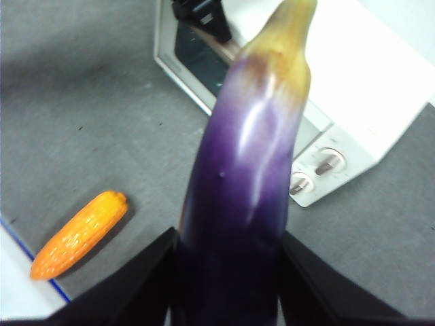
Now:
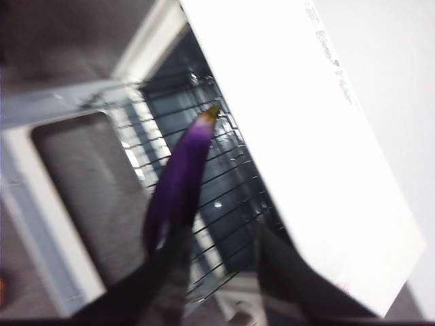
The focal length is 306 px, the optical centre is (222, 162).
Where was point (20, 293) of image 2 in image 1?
[142, 205]
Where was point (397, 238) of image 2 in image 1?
[402, 74]
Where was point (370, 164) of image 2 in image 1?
[358, 29]
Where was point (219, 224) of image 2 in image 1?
hidden
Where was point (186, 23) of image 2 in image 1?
out of view
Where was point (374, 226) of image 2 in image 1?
[373, 69]
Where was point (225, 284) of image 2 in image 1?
hidden
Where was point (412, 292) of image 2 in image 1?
out of view
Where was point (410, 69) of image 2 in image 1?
out of view
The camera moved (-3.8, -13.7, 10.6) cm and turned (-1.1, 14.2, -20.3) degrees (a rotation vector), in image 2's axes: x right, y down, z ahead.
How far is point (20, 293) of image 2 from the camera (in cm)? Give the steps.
In image 1: (142, 205)
Lens distortion: small
Without the rotation = (142, 205) rotated by (1.1, -14.2, 20.3) degrees = (45, 156)
Parallax in y = 156 - 293 = -137 px
Pixels from centre = 156 - 162 = -6 px
Depth = (focal length * move down - pixels from centre * move ahead) / parallax = (306 * (-13.7) - (-6) * 10.6) / (-137) = (-4192.2 - (-63.6)) / (-137) = -4128.6 / (-137) = 30.1 cm
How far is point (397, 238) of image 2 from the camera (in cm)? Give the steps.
In image 1: (402, 74)
Lens distortion: small
Without the rotation = (402, 74) rotated by (1.1, -14.2, 20.3) degrees = (330, 126)
Parallax in y = 126 - 238 = -112 px
Pixels from centre = 126 - 162 = -36 px
Depth = (focal length * move down - pixels from centre * move ahead) / parallax = (306 * (-13.7) - (-36) * 10.6) / (-112) = (-4192.2 - (-381.6)) / (-112) = -3810.6 / (-112) = 34.0 cm
